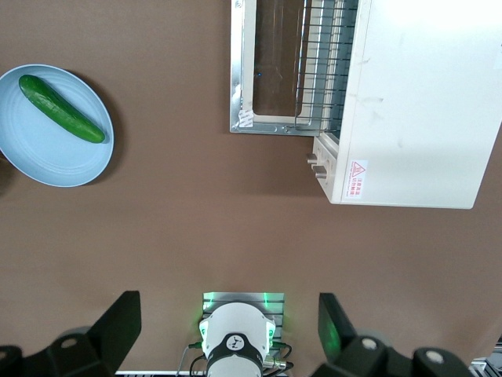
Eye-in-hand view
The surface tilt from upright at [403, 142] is 89 degrees.
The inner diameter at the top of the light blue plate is 8 inches.
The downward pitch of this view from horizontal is 69 degrees.
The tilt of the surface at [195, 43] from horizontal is 0 degrees.
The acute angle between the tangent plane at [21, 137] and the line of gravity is 76 degrees.
